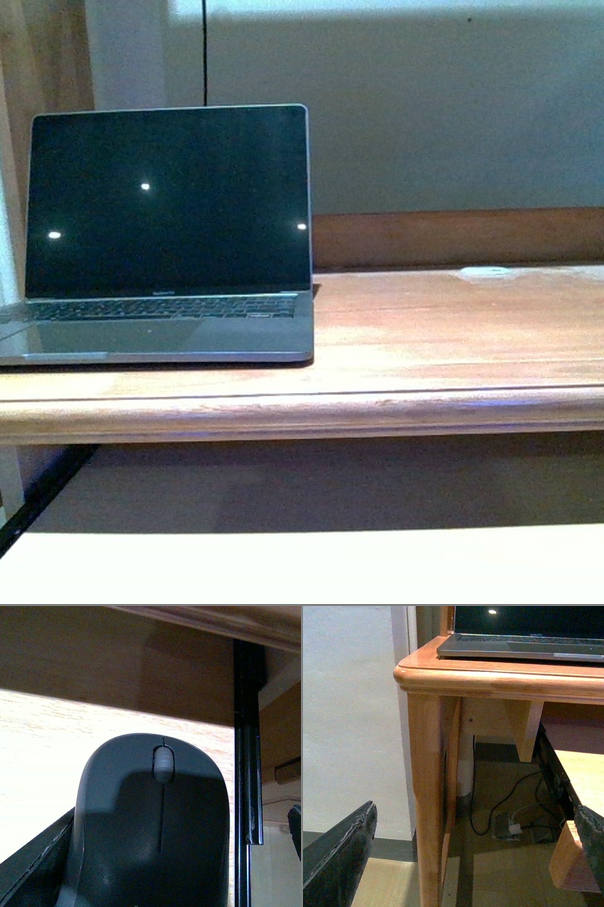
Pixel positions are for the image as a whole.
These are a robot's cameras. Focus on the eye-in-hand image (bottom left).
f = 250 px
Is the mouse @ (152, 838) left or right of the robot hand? left
